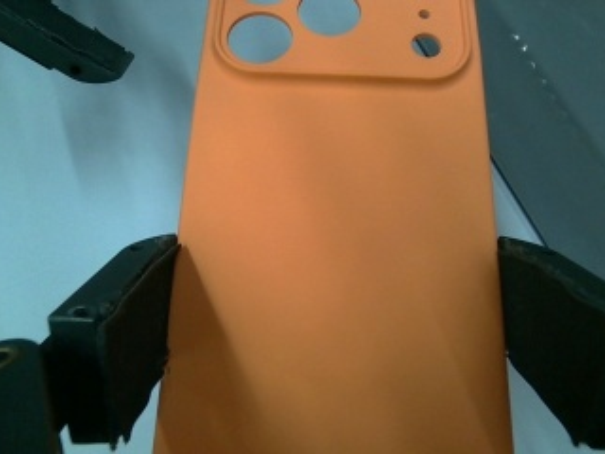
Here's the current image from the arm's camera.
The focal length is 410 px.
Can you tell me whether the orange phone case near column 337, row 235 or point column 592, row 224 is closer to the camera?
The orange phone case near column 337, row 235 is nearer.
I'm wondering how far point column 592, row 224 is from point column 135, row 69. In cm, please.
roughly 19.6 centimetres
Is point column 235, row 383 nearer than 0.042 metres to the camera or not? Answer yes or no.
No
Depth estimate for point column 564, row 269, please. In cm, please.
It's roughly 7.3 centimetres from the lens.
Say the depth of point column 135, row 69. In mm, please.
179 millimetres.
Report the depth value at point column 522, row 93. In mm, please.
Maybe 172 millimetres.
